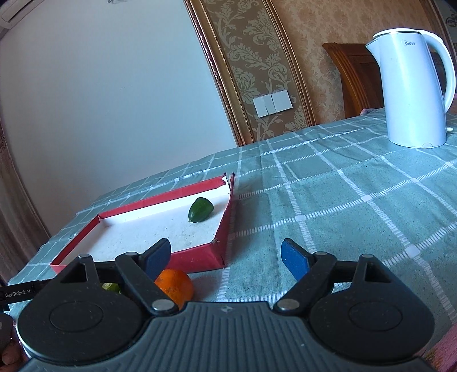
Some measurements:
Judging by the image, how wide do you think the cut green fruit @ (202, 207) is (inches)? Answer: 1.6 inches.
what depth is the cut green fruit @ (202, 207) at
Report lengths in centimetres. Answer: 30.6 centimetres.
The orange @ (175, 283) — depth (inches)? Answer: 6.7 inches.
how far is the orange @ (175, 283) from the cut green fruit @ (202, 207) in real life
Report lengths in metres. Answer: 0.148 metres.
